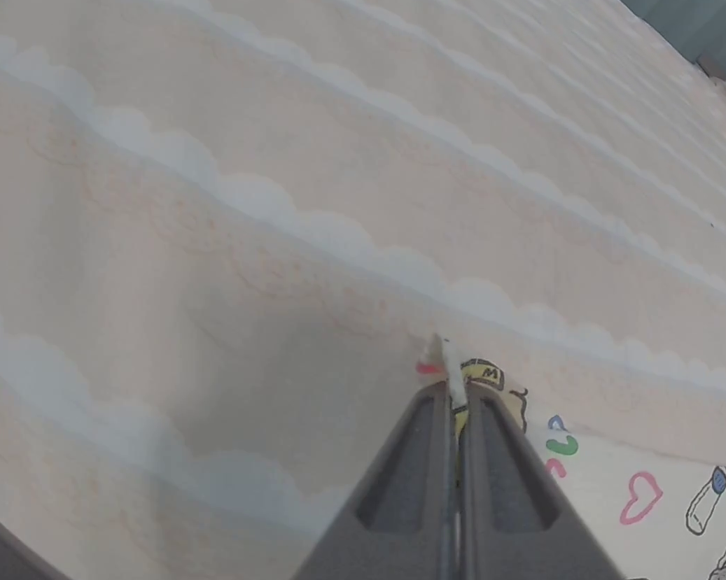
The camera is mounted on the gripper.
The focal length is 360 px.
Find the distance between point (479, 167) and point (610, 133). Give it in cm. 16.3 cm.
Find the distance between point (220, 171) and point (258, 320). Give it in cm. 5.3 cm.
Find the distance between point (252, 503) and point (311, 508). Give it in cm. 1.5 cm.
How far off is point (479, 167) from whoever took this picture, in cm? 15.8 cm.
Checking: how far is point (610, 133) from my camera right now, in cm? 22.2 cm.
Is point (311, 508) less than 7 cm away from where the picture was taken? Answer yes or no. No.
